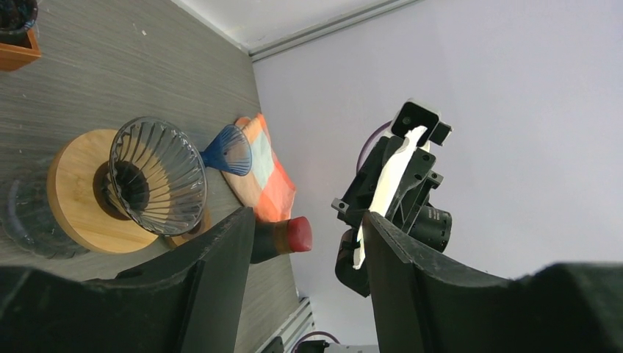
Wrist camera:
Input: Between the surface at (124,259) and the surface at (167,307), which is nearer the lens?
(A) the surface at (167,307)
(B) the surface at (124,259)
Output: (A) the surface at (167,307)
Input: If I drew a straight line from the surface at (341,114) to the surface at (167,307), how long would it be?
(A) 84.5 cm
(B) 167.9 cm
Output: (A) 84.5 cm
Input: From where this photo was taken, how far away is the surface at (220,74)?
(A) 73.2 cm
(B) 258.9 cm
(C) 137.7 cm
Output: (A) 73.2 cm
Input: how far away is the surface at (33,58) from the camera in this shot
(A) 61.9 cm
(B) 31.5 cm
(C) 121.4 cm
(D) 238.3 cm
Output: (B) 31.5 cm
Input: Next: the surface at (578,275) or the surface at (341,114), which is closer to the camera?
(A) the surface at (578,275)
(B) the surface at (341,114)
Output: (A) the surface at (578,275)
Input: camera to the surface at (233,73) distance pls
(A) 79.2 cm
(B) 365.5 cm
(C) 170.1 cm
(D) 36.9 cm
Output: (A) 79.2 cm
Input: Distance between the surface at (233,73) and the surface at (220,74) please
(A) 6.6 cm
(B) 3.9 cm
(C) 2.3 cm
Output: (A) 6.6 cm
